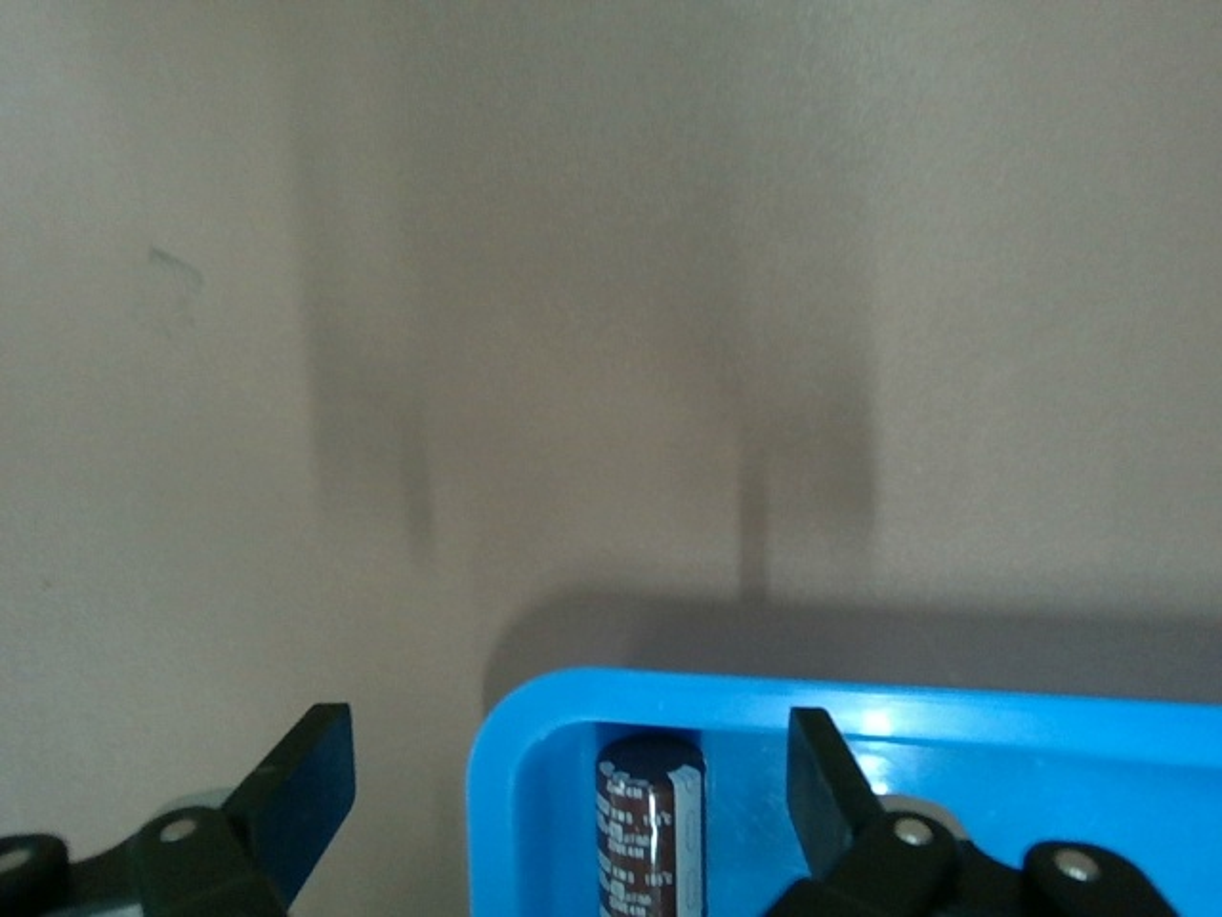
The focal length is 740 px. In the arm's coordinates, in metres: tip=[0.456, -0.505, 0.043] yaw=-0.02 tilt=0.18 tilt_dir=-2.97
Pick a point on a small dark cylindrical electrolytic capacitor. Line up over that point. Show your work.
Small dark cylindrical electrolytic capacitor: pixel (652, 774)
Going straight down, the gripper lands at: (589, 707)
Gap right in the picture ~ 0.015 m
Gap up in the picture ~ -0.018 m
Picture right, in the arm's axes = (cos(yaw), sin(yaw)) = (cos(-0.02), sin(-0.02)) = (1.000, -0.020)
Picture up, in the arm's axes = (-sin(yaw), cos(yaw)) = (0.020, 1.000)
Move = gap right * picture right + gap up * picture up = 0.015 * (1.000, -0.020) + (-0.018) * (0.020, 1.000) = (0.015, -0.018) m
Target = tip + move = (0.456, -0.505) + (0.015, -0.018) = (0.471, -0.523) m
Distance to move = sqrt(0.015**2 + (-0.018)**2) = 0.023 m
Lined up before moving (within 0.02 m)? 0.023 >= 0.02, so no
